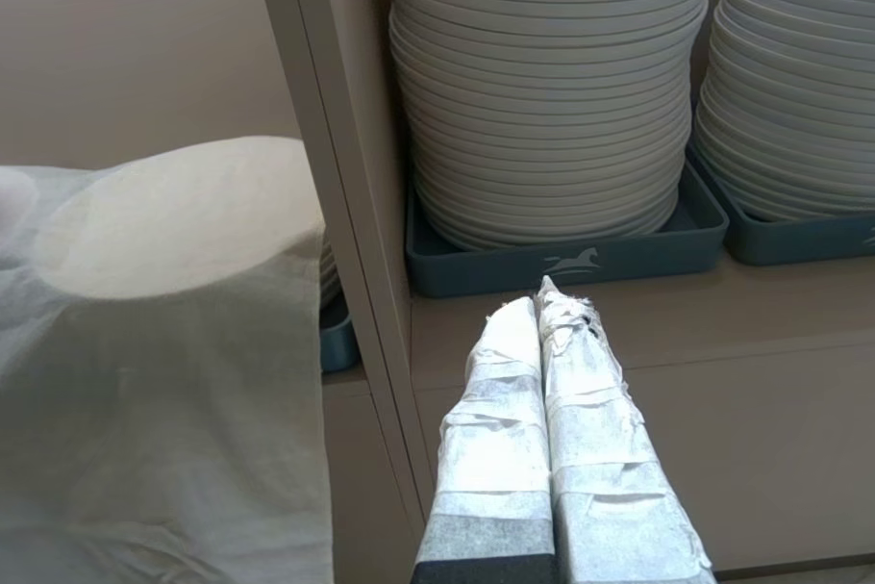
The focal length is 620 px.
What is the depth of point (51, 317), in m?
0.417
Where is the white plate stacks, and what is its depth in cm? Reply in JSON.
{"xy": [543, 114], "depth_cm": 42.4}
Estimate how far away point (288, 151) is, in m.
0.550
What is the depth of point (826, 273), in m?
0.496
